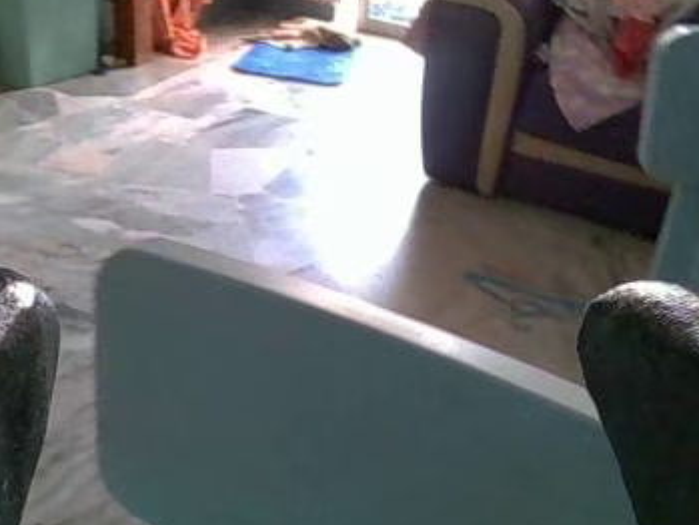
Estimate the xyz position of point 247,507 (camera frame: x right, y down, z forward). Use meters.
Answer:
(-0.062, 0.148, 0.489)

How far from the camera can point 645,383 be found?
3.63 inches

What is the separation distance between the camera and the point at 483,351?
0.422 meters

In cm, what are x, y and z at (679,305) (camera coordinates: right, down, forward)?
(3.5, 0.5, 9.3)

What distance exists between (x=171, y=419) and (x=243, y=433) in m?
0.052

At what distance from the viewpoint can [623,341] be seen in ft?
0.318

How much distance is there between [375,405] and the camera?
432 mm

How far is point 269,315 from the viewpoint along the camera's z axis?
1.460ft

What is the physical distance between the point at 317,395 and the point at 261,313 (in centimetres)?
5.4

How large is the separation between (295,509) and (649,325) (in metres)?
0.412

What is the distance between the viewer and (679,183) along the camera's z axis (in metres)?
1.092

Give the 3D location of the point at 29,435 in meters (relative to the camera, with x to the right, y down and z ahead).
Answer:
(-0.036, 0.020, 0.089)

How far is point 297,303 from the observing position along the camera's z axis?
0.438 meters

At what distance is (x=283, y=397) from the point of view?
1.491ft

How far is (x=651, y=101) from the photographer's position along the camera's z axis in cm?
103.9
